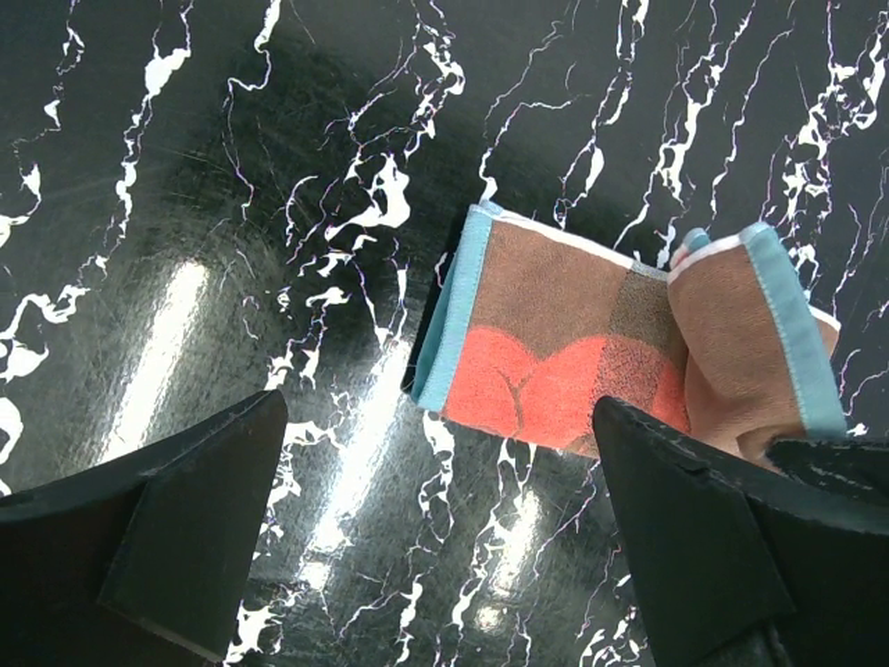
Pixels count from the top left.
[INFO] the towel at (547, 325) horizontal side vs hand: right
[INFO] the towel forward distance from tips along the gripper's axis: 129 mm
